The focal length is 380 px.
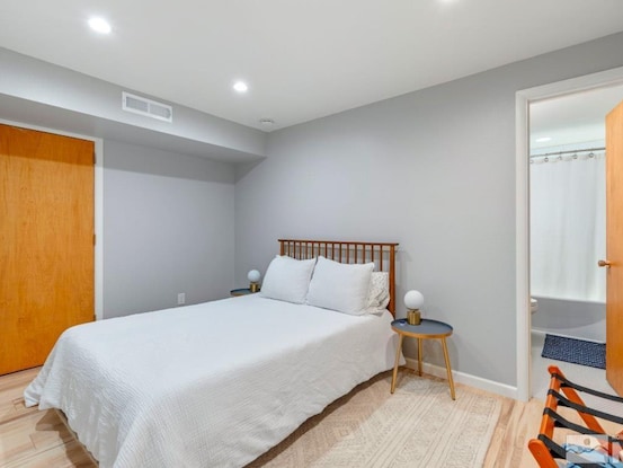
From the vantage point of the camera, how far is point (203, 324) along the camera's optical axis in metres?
2.71

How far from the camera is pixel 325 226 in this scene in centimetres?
392

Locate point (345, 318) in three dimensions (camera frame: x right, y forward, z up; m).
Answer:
(0.26, 2.92, -0.65)

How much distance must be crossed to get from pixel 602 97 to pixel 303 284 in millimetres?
3124

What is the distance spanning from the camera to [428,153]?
315cm

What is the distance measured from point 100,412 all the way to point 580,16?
3.44 metres

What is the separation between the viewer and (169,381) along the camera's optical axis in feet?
6.11

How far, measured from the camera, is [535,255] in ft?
15.0

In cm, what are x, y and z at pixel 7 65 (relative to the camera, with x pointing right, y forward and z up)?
(-207, 266, 114)

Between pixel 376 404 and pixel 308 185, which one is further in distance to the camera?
pixel 308 185

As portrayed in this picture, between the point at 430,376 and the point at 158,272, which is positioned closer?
the point at 430,376

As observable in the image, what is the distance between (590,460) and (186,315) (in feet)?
8.37

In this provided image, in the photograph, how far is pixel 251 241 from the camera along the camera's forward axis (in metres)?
4.74

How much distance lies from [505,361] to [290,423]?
1.67 meters

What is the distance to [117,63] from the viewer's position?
2.81 metres

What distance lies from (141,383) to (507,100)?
2979 millimetres

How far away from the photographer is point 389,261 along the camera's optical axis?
3.38 metres

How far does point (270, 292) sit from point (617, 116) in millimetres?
3114

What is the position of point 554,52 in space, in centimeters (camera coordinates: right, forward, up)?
(168, 256, 125)

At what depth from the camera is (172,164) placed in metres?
4.28

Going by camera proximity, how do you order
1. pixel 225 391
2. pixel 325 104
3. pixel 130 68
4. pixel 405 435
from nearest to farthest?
pixel 225 391 < pixel 405 435 < pixel 130 68 < pixel 325 104

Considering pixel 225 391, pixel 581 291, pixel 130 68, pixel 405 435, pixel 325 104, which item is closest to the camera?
pixel 225 391
